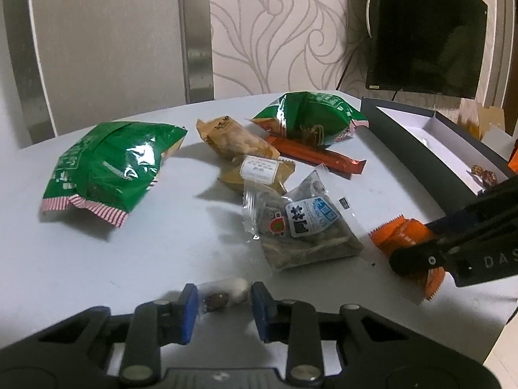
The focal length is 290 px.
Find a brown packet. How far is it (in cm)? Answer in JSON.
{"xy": [225, 134], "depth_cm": 28.0}
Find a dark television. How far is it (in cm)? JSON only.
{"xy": [429, 28], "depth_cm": 58.1}
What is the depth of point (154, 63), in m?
0.479
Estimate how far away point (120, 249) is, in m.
0.206
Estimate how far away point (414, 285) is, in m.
0.168
